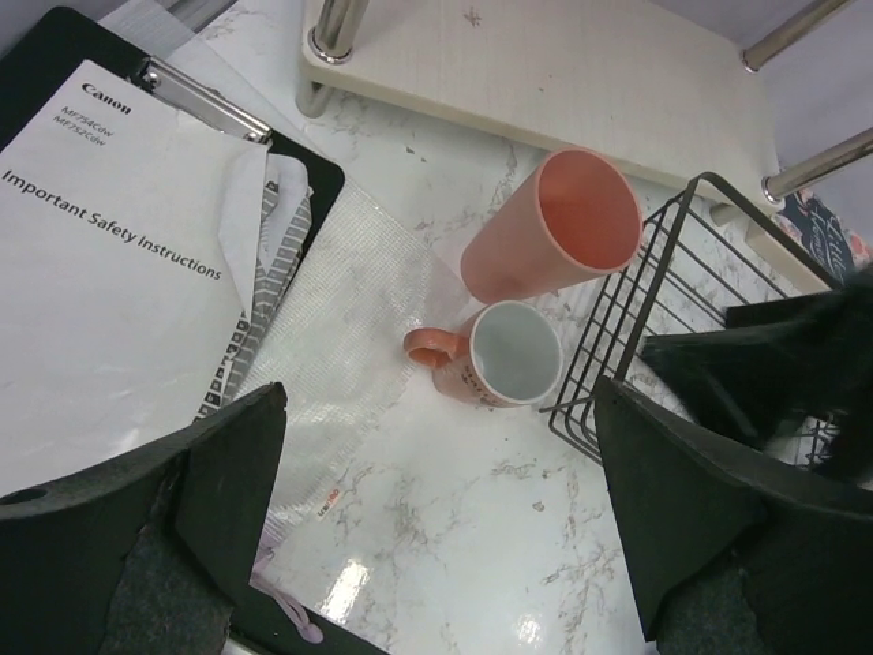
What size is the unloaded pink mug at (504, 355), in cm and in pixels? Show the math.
Actual size: about 9.3 cm
Edge pixels: (434, 379), (557, 339)
Size in pixels = sqrt((557 - 434)^2 + (379 - 339)^2) = 129 px
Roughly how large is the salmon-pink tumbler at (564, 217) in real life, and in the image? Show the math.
Actual size: about 13.1 cm
Edge pixels: (465, 251), (634, 195)
Size in pixels = sqrt((634 - 465)^2 + (251 - 195)^2) = 178 px
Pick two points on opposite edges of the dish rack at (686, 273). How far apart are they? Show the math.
Actual size: about 25.5 cm
Edge pixels: (548, 420), (773, 224)
Size in pixels = sqrt((773 - 548)^2 + (420 - 224)^2) = 298 px
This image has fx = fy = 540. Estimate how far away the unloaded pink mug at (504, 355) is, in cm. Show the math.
Depth = focal length * actual size / size in pixels = 540 * 9.3 / 129 = 38.9 cm
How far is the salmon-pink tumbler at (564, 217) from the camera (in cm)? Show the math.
Depth = focal length * actual size / size in pixels = 540 * 13.1 / 178 = 39.7 cm
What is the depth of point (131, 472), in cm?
8.6
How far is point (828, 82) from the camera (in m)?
0.596
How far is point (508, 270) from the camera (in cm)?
37.9
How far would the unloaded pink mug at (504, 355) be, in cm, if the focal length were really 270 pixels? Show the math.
Depth = focal length * actual size / size in pixels = 270 * 9.3 / 129 = 19.5 cm
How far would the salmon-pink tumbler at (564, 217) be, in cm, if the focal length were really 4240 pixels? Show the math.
Depth = focal length * actual size / size in pixels = 4240 * 13.1 / 178 = 312.0 cm
